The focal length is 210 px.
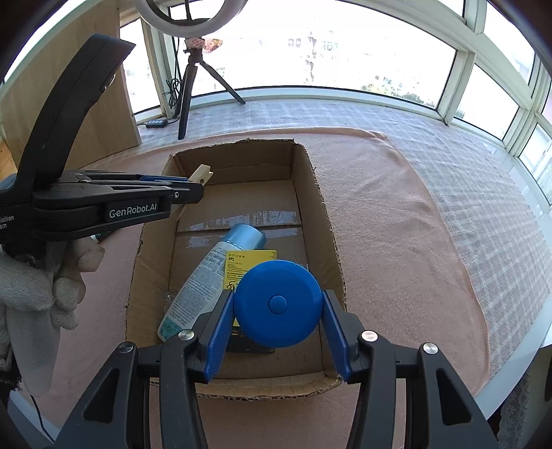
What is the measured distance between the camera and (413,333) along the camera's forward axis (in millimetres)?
184

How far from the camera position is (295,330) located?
0.101 metres

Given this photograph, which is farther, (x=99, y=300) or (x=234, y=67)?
(x=234, y=67)

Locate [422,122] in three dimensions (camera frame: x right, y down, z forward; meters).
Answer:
(0.447, -0.361, 0.466)

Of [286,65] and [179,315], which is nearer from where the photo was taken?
[179,315]

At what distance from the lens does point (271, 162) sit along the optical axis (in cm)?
26.7

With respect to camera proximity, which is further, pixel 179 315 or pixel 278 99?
pixel 278 99

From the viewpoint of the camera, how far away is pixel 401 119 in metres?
0.453

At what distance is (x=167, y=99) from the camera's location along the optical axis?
14.92 inches

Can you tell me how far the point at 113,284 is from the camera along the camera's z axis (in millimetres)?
209

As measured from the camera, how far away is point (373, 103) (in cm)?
48.0

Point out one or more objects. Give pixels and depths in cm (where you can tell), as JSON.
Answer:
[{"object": "white knit glove", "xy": [35, 300]}, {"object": "round blue tape measure", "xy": [277, 303], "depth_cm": 10.3}, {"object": "yellow card", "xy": [249, 264]}, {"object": "box", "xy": [320, 207], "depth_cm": 19.3}, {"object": "light-blue cap", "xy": [241, 238], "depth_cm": 20.7}]

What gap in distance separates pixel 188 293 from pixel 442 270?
11.99 inches

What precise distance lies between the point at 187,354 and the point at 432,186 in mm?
424

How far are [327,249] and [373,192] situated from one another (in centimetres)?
16.4

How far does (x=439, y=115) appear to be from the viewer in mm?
501

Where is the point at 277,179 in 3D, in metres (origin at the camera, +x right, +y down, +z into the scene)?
(0.001, -0.083, 0.285)

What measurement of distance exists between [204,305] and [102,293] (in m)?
0.168
